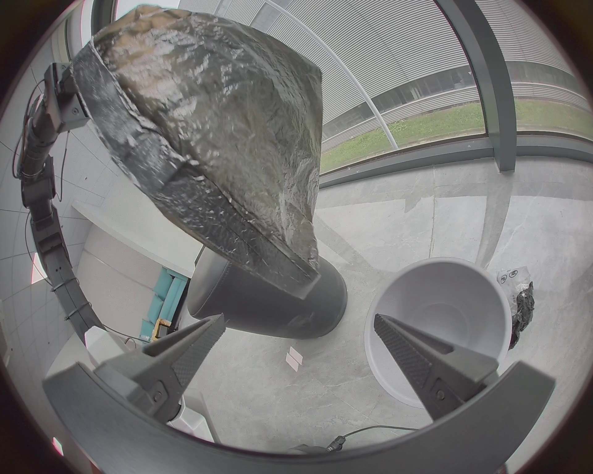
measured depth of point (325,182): 970 mm.
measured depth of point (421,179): 523 mm.
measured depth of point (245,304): 307 mm.
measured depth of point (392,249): 504 mm.
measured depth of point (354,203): 753 mm.
